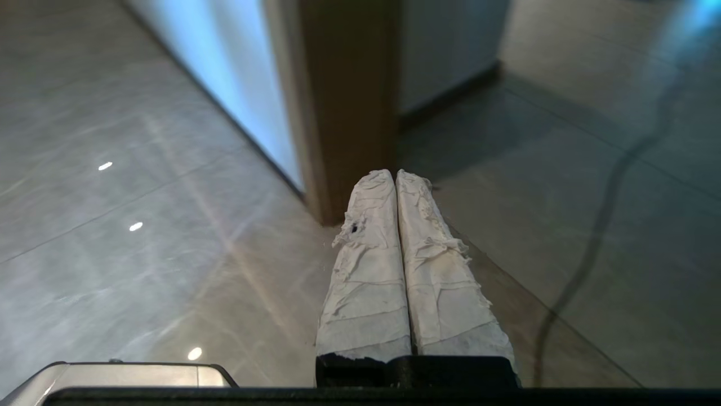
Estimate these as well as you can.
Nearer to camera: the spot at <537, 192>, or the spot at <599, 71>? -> the spot at <537, 192>
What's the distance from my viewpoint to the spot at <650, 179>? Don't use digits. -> forty-one inches
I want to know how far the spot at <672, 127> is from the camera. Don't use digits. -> forty-seven inches
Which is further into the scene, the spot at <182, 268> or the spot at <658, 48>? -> the spot at <658, 48>
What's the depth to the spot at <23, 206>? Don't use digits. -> forty inches
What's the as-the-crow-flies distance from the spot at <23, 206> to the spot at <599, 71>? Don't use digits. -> seventy-nine inches
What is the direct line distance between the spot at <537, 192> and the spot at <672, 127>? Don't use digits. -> twenty-four inches
